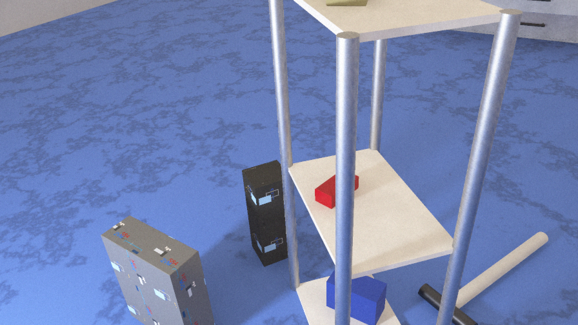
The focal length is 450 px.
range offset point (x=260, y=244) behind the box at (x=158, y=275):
22.3 cm
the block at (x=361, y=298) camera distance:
76.4 cm
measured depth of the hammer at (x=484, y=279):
84.0 cm
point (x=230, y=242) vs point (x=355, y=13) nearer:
point (x=355, y=13)
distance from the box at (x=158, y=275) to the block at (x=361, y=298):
33.9 cm
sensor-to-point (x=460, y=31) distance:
211.0 cm
